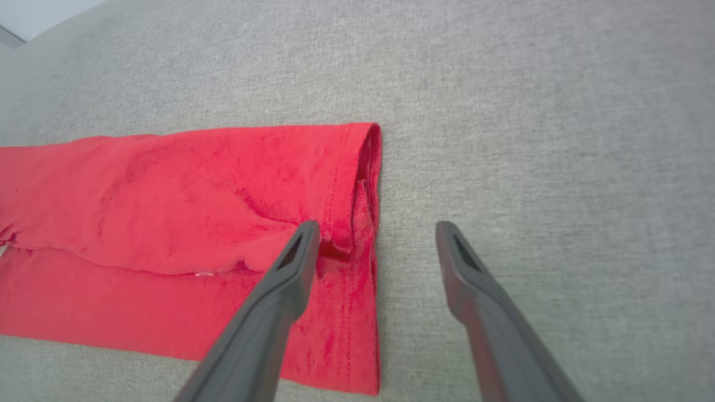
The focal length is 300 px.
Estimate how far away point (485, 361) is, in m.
0.068
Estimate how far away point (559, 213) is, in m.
0.138
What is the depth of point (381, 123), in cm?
17.4
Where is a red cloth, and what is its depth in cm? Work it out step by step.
Position in the image: (147, 222)
Edges: (179, 134), (179, 357)
Span in pixels = 357 - 134 = 223 px
True span: about 13.8 cm
Distance = focal length * true span / span in pixels = 300 * 13.8 / 223 = 18.6 cm
